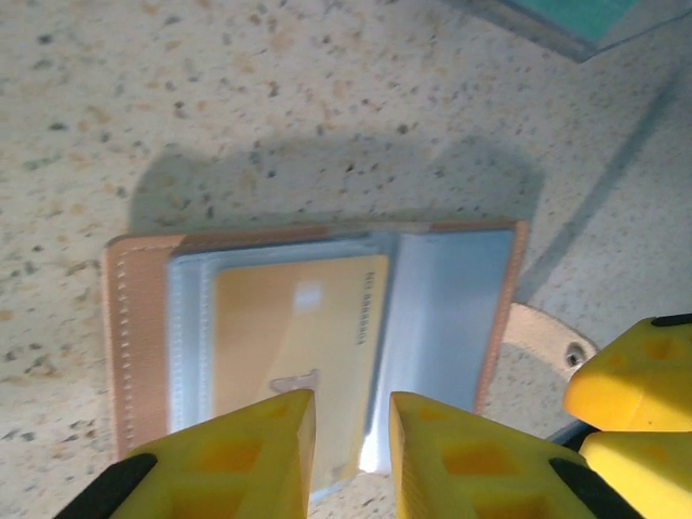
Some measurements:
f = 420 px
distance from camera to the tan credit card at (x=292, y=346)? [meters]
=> 0.120 m, roughly.
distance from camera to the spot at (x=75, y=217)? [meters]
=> 0.090 m, roughly.
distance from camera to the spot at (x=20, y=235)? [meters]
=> 0.085 m, roughly.
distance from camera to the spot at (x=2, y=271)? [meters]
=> 0.086 m, roughly.
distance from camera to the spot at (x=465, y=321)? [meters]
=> 0.167 m, roughly.
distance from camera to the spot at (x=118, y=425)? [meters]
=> 0.105 m, roughly.
